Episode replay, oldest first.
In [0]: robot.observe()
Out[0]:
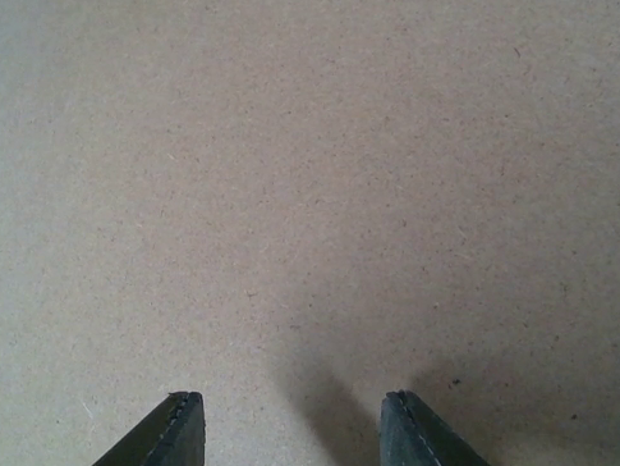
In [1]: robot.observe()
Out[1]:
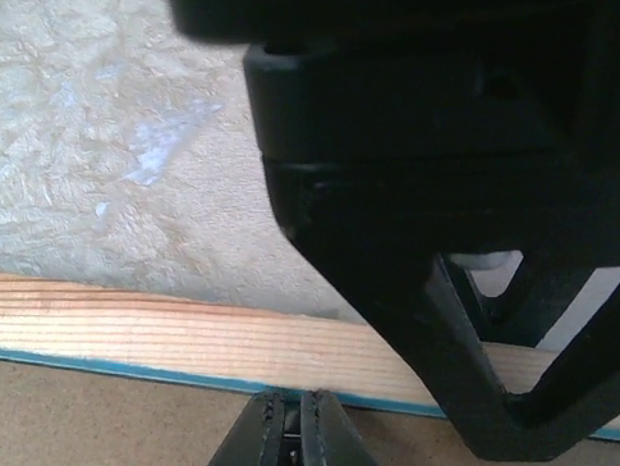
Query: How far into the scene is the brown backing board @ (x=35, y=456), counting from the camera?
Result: 0.098 m.
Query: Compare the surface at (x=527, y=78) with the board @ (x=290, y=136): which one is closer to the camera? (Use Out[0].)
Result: The surface at (x=527, y=78).
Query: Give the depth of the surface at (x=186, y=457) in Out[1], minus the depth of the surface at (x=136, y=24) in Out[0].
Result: -0.071 m.
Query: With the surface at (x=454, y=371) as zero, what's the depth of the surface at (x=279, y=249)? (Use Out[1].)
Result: 0.054 m.
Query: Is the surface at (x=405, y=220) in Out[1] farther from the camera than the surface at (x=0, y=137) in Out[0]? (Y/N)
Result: N.
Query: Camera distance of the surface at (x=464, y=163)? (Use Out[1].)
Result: 0.043 m.
